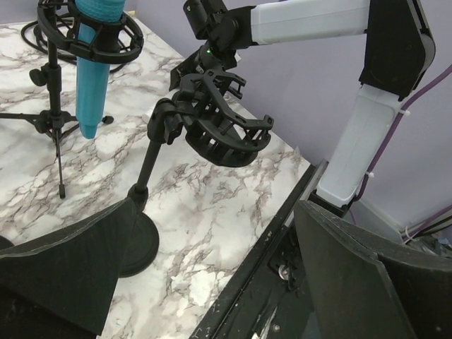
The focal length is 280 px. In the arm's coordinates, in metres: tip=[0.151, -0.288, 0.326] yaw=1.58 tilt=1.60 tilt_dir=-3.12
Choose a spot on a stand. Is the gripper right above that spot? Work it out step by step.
Stand: pixel (145, 176)
Spot straight below the gripper: (126, 330)
Gap right in the image ≈ -0.034 m, ignoring height (the point only appears right of the landing spot because of the viewpoint)
Gap up in the image ≈ 0.111 m
Image right, in the arm's axes = (cos(yaw), sin(yaw)) = (cos(1.58), sin(1.58)) = (-0.009, 1.000)
Image up, in the arm's axes = (-sin(yaw), cos(yaw)) = (-1.000, -0.009)
Move = gap right × image right + gap up × image up = -0.034 × (-0.009, 1.000) + 0.111 × (-1.000, -0.009) = (-0.111, -0.035) m
New position = tip + move = (0.151, -0.288) + (-0.111, -0.035) = (0.040, -0.323) m
Length of the move = √((-0.111)² + (-0.035)²) = 0.116 m
Lined up (within 0.02 m)? 0.116 ≥ 0.02, so no
